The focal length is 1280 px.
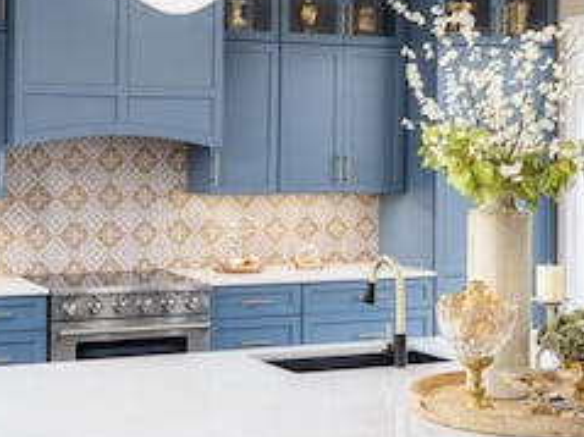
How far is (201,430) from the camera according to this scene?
9.45 feet

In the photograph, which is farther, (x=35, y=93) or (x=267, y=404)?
(x=35, y=93)

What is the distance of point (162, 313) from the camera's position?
5986mm

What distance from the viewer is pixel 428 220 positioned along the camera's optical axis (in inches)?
268

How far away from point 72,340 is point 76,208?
2.93 ft

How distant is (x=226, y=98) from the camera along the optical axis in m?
6.51

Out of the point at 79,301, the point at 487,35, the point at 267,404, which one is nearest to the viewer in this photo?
the point at 267,404

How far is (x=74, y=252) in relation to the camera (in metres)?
6.47

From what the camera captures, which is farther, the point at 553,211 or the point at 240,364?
the point at 553,211

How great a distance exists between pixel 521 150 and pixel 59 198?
11.8 feet

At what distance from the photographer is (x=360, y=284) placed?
6.52 metres

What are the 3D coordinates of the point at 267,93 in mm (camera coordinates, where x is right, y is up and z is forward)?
(-128, 646, 6605)

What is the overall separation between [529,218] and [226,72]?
3424mm

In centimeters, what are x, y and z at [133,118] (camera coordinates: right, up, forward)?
(-76, 48, 608)

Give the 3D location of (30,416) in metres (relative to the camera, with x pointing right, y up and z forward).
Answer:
(-0.62, -0.47, 2.99)

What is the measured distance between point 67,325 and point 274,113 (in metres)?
1.63

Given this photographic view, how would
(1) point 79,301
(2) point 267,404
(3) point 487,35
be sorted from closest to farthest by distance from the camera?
(2) point 267,404
(1) point 79,301
(3) point 487,35

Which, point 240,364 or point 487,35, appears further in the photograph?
point 487,35

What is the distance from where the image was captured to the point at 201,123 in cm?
626

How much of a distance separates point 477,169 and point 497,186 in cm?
7

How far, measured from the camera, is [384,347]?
3.97 meters

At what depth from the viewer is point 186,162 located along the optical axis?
6.70 m

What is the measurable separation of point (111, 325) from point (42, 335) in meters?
0.32
